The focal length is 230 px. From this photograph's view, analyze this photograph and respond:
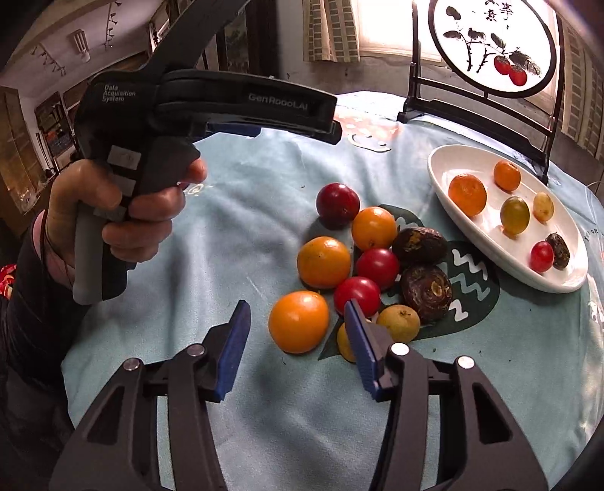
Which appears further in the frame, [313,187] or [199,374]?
[313,187]

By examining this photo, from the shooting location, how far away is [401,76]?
2.772ft

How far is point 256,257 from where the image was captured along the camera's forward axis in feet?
0.643

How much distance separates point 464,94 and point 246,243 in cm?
52.1

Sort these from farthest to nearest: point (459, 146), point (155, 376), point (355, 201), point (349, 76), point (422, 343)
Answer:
1. point (349, 76)
2. point (459, 146)
3. point (355, 201)
4. point (422, 343)
5. point (155, 376)

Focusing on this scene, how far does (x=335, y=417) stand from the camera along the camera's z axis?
4.13 inches

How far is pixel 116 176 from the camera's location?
3.60 inches

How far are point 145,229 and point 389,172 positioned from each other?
270 millimetres

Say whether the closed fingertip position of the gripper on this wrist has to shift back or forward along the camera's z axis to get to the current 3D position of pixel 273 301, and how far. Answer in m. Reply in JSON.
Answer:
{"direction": "forward", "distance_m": 0.036}

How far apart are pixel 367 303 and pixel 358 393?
0.057 metres

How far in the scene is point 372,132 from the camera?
14.19 inches

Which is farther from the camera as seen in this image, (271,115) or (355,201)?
(355,201)

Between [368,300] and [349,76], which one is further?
[349,76]

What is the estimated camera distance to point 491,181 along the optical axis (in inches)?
9.49

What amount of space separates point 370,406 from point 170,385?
0.109 meters

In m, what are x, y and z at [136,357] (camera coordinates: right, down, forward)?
(-0.121, 0.082, 0.127)

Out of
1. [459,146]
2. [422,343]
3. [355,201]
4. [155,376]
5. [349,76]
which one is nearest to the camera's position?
[155,376]

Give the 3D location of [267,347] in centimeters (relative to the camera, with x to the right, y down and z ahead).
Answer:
(-2.1, 6.6, 14.1)

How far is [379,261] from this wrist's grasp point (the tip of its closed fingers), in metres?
0.064

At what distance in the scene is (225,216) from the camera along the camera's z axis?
0.779ft

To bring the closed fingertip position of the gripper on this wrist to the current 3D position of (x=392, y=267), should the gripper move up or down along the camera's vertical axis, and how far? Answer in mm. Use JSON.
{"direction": "up", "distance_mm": 22}

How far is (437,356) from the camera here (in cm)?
12.2

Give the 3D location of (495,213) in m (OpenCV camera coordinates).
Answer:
(0.229, -0.038, 0.197)

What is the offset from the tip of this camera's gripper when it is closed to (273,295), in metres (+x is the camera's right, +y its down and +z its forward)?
(-0.020, -0.001, 0.040)

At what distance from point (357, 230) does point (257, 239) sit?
9.0 centimetres

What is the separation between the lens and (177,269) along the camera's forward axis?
185mm

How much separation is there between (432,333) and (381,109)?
54.4cm
